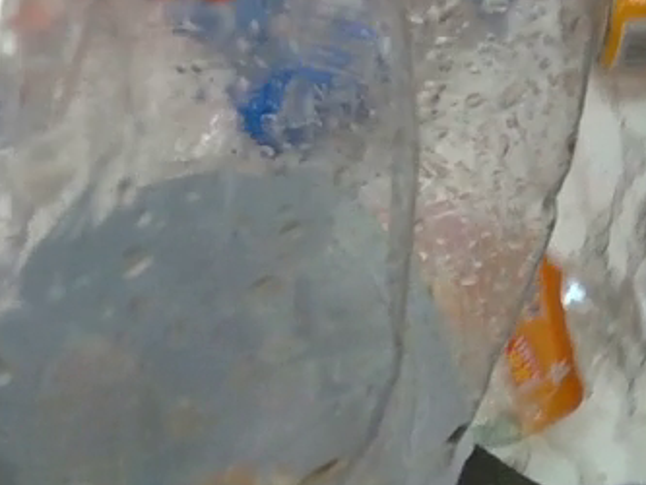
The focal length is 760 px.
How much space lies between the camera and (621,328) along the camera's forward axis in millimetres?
401

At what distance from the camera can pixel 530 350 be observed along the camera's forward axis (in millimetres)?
363

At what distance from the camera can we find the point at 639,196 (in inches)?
16.46

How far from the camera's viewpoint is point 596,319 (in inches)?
15.98

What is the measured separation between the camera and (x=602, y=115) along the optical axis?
43.5 centimetres

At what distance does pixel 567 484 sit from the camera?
0.387 m
